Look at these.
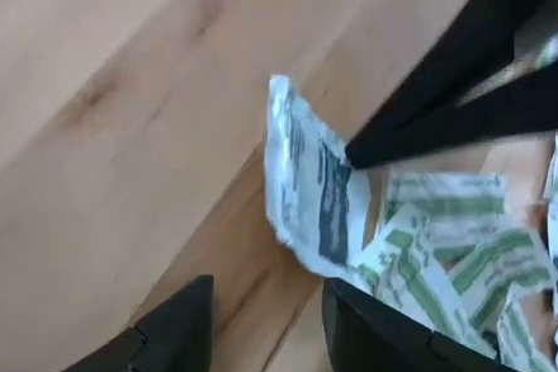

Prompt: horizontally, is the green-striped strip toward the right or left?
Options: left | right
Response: right

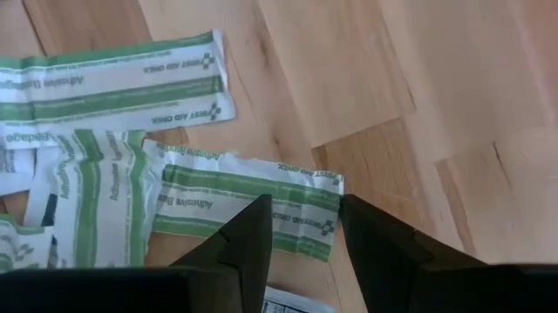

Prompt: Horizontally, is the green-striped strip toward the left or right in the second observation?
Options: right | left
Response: left

